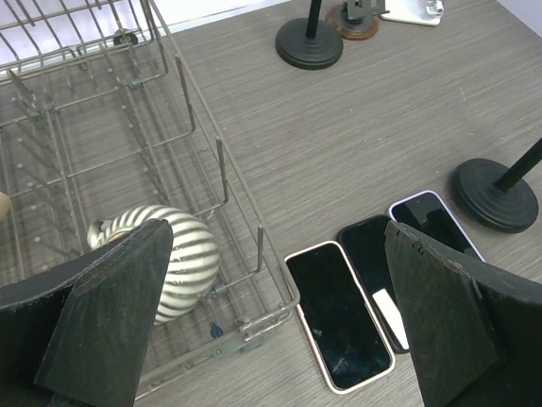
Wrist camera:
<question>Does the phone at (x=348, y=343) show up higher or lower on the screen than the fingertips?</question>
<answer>Lower</answer>
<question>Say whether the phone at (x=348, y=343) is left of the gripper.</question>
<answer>No</answer>
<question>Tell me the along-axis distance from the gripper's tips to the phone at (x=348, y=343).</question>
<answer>1.4 in</answer>
